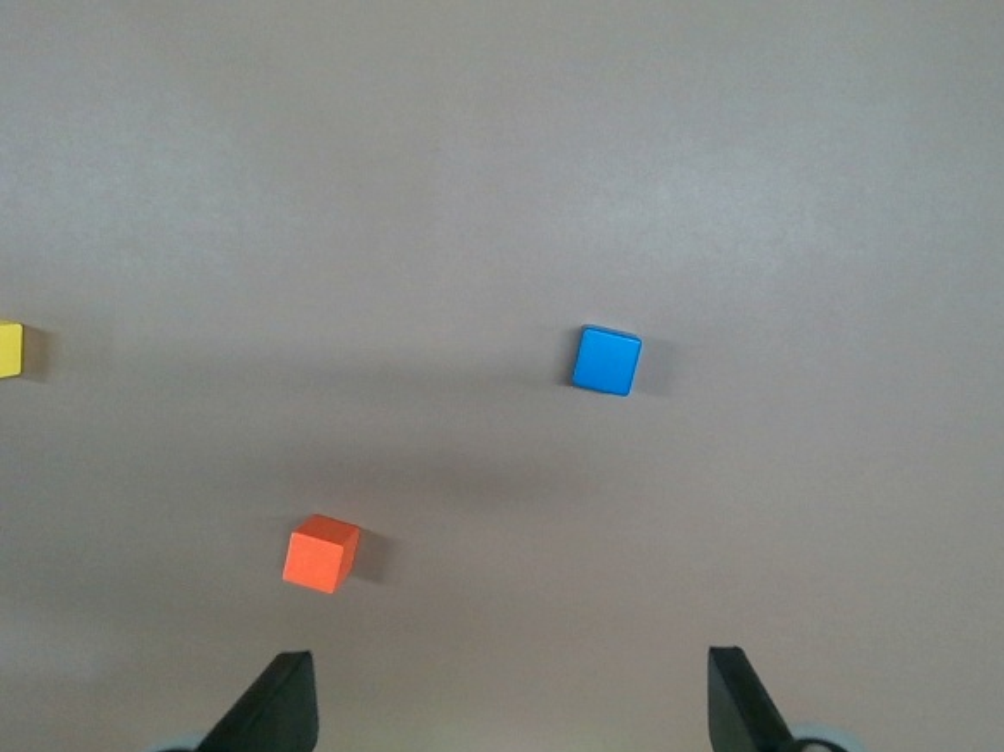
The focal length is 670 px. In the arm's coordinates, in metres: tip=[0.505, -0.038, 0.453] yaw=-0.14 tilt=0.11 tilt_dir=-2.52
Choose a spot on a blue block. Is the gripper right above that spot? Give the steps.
Blue block: at (608, 361)
Going straight down, the gripper lands at: (578, 386)
Gap right in the picture ≈ 0.026 m
Gap up in the picture ≈ 0.028 m
Picture right, in the arm's axes = (cos(yaw), sin(yaw)) = (cos(-0.14), sin(-0.14)) = (0.990, -0.140)
Picture up, in the arm's axes = (-sin(yaw), cos(yaw)) = (0.140, 0.990)
Move = gap right × picture right + gap up × picture up = 0.026 × (0.990, -0.140) + 0.028 × (0.140, 0.990) = (0.030, 0.024) m
Target = tip + move = (0.505, -0.038) + (0.030, 0.024) = (0.535, -0.014) m
Distance to move = √(0.030² + 0.024²) = 0.038 m
Lined up (within 0.02 m)? 0.038 ≥ 0.02, so no
